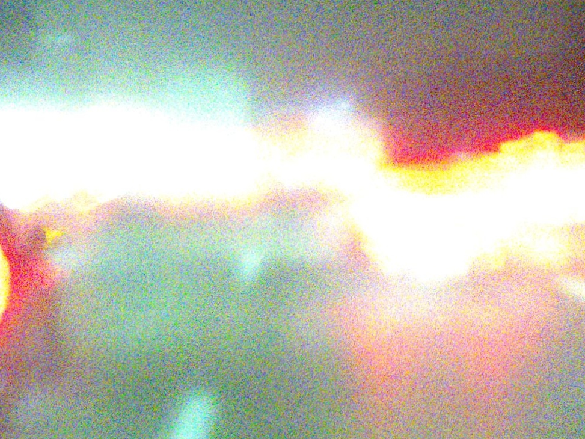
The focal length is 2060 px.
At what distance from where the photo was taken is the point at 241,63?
62751mm

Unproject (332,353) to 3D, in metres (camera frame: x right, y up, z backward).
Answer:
(0.30, -1.00, -15.52)

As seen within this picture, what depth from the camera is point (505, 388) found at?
13.1 meters

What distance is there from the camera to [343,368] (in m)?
14.4

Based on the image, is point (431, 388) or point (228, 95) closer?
point (431, 388)

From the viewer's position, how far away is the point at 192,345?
16113mm

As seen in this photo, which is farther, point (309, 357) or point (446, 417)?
point (309, 357)

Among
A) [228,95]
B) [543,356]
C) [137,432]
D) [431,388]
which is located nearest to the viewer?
[137,432]

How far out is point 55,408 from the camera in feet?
39.5

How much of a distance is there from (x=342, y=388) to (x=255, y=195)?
50.0 metres

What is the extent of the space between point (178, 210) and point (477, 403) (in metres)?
50.9

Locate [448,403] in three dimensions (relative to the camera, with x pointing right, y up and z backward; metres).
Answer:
(0.92, -1.08, -12.17)

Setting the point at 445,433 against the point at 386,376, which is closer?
the point at 445,433

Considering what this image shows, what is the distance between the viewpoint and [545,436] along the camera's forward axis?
35.8ft

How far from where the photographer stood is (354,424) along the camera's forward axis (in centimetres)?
1154

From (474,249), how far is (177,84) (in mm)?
43132

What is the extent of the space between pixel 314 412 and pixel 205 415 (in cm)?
63

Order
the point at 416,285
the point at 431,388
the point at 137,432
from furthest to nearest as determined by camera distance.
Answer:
1. the point at 416,285
2. the point at 431,388
3. the point at 137,432

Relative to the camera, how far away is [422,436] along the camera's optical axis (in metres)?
11.1

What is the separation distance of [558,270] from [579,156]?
680 inches

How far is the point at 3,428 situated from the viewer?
10887 millimetres

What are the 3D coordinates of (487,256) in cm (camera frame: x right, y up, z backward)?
(191, -36, -2016)

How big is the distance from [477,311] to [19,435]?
369 inches
